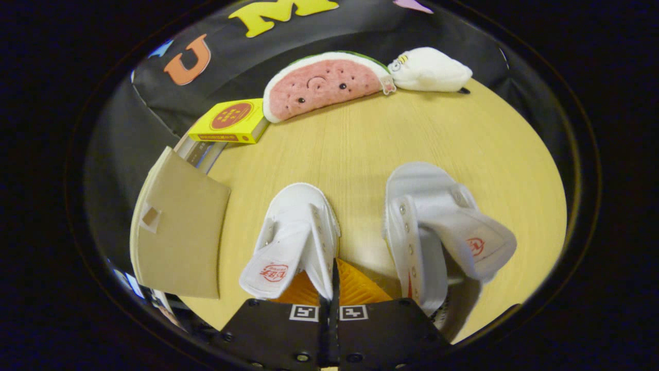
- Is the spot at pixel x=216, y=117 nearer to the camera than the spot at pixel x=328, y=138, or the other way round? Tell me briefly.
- The spot at pixel x=328, y=138, by the look of it.
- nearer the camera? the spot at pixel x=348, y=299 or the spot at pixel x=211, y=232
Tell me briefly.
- Going with the spot at pixel x=348, y=299.
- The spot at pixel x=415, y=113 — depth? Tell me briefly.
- Looks like 0.267 meters.
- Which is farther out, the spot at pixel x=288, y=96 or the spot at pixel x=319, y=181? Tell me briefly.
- It would be the spot at pixel x=288, y=96.
